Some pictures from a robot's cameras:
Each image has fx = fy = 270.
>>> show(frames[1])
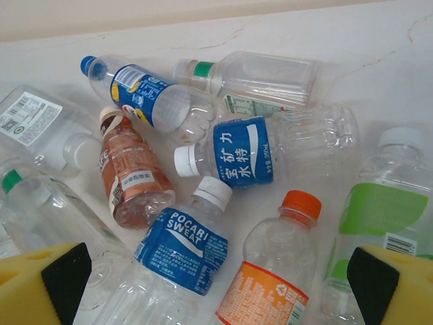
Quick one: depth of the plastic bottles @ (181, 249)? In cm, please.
19.3
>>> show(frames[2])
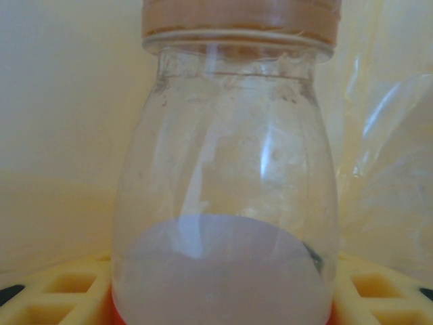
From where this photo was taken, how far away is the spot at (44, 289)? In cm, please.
6.1
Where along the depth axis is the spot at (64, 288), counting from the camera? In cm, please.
6.5
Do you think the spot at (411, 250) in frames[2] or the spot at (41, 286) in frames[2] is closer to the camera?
spot at (41, 286) in frames[2]
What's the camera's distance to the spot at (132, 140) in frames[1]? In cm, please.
26.8
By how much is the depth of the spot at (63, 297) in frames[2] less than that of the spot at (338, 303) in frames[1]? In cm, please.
11.1
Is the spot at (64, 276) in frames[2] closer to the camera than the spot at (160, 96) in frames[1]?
yes
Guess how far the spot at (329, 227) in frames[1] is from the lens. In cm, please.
23.3
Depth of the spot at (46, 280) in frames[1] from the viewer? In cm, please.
7.2
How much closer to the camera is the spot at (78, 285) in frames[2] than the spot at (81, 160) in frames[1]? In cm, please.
22.7
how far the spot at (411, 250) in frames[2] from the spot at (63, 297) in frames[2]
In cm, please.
27.8
